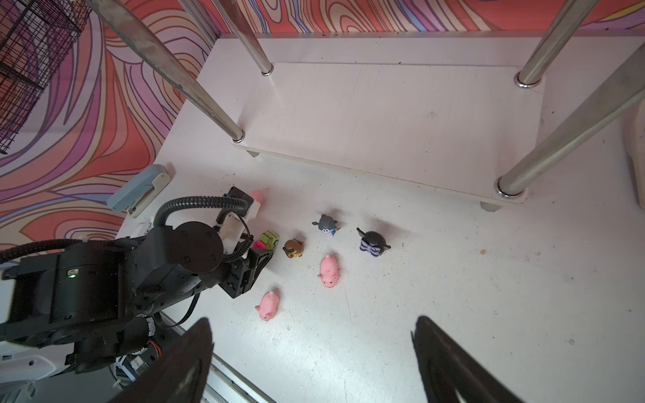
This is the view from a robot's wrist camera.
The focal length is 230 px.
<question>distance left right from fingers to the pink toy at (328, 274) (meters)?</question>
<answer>Right by 0.025 meters</answer>
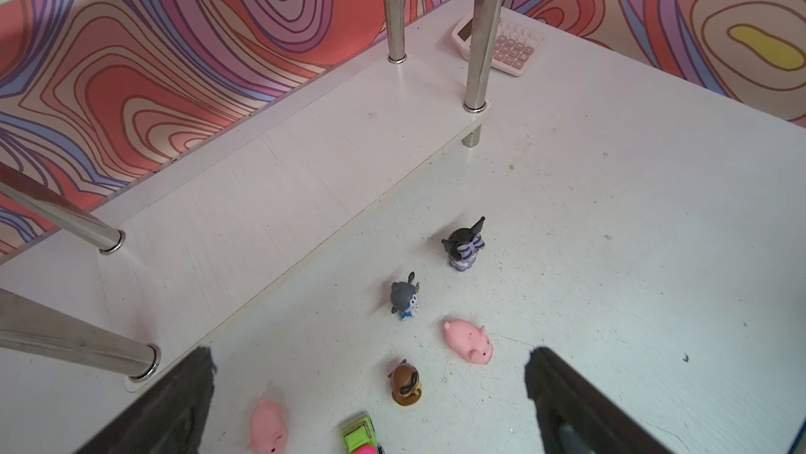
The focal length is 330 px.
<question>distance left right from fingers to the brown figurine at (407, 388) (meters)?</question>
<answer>Right by 0.034 meters</answer>
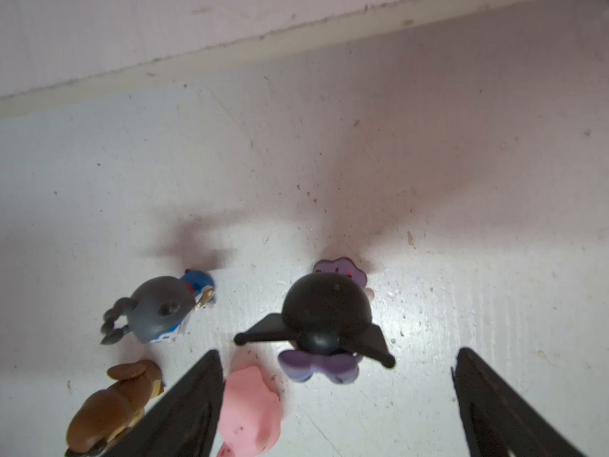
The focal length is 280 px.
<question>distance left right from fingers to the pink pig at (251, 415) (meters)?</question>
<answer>Left by 0.047 meters</answer>
